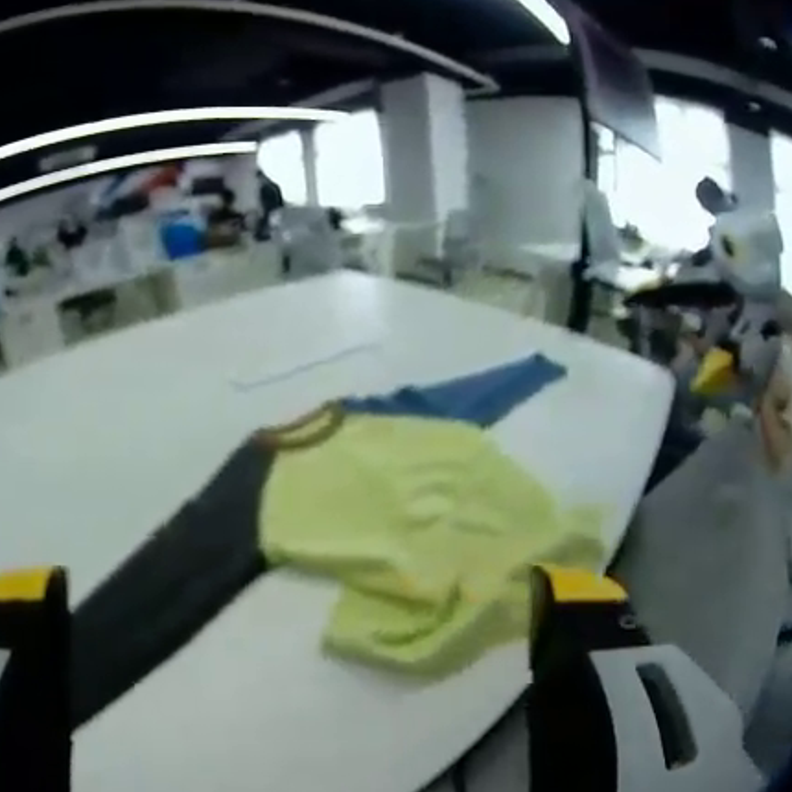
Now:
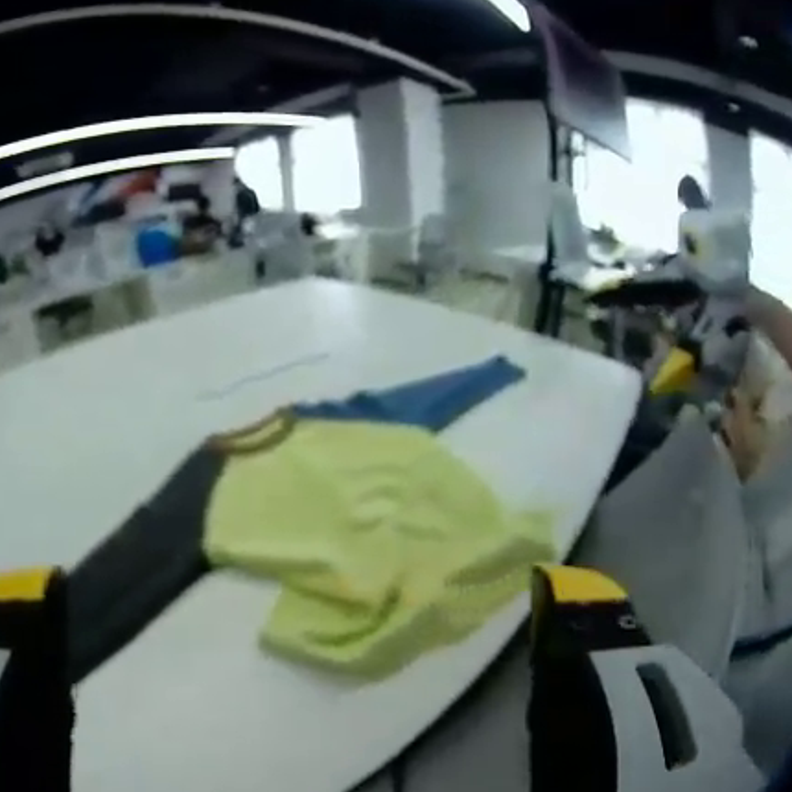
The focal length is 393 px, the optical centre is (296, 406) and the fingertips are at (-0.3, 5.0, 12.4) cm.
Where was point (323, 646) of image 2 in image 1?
[389, 646]
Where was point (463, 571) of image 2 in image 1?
[522, 568]
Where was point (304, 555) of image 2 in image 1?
[363, 553]
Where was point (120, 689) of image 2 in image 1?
[175, 690]
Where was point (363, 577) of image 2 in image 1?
[425, 575]
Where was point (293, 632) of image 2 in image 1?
[360, 633]
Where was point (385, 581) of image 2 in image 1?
[448, 578]
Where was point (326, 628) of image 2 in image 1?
[392, 628]
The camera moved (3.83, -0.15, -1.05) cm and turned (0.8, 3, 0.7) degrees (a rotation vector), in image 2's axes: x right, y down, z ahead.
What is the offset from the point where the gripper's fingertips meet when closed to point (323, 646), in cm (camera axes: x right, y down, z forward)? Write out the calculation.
Match in image 1: (389, 646)
Lens distortion: too large to triangulate
Depth by eye ≈ 26.0 cm
Right of the camera ≈ 2.1 cm
Down from the camera ≈ 18.4 cm
From the fingertips = (right, down, depth) - fingertips = (2.1, 18.4, 26.0) - (-0.3, 5.0, 12.4) = (2.4, 13.4, 13.6) cm
Is that point where the fingertips would close? no
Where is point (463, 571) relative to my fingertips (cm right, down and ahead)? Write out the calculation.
Match in image 1: (522, 568)
Lens distortion: too large to triangulate
Depth by eye ≈ 30.0 cm
Right of the camera ≈ 14.6 cm
Down from the camera ≈ 14.5 cm
From the fingertips = (right, down, depth) - fingertips = (14.6, 14.5, 30.0) - (-0.3, 5.0, 12.4) = (14.9, 9.5, 17.6) cm
Is that point where the fingertips would close? no
